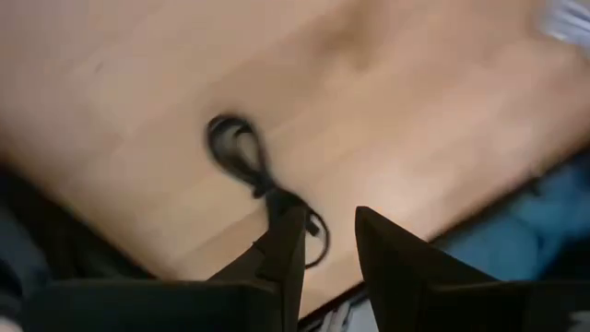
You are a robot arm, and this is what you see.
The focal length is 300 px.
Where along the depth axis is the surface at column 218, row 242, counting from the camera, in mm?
The depth is 251 mm.
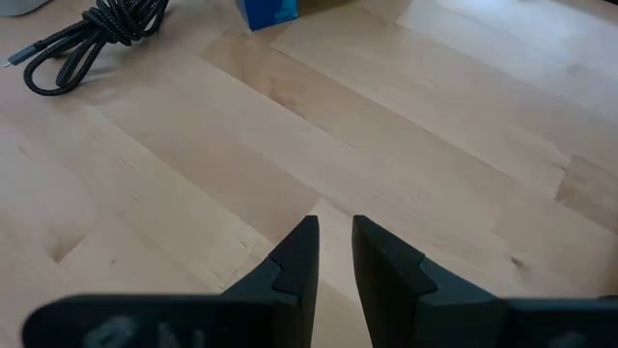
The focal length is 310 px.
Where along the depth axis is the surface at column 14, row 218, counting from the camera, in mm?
The depth is 218 mm.
